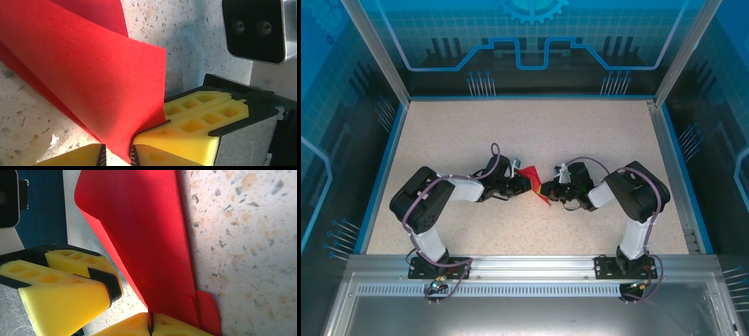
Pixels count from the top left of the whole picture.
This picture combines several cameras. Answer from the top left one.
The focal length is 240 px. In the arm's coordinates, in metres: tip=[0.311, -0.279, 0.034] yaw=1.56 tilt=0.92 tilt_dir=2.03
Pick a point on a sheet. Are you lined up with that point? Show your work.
Sheet: pixel (73, 45)
Going straight down, the gripper lands at: (80, 139)
Error right in the image ≈ -0.017 m
Error up in the image ≈ 0.044 m
Image right, in the arm's axes = (cos(yaw), sin(yaw)) = (cos(1.56), sin(1.56)) = (0.011, 1.000)
Image up, in the arm's axes = (-sin(yaw), cos(yaw)) = (-1.000, 0.011)
Move = error right * image right + error up * image up = -0.017 * (0.011, 1.000) + 0.044 * (-1.000, 0.011) = (-0.044, -0.017) m
Goal = tip + move = (0.311, -0.279) + (-0.044, -0.017) = (0.267, -0.296) m
Length of the move = sqrt((-0.044)^2 + (-0.017)^2) = 0.047 m
Lined up (within 0.02 m)? 0.047 >= 0.02, so no
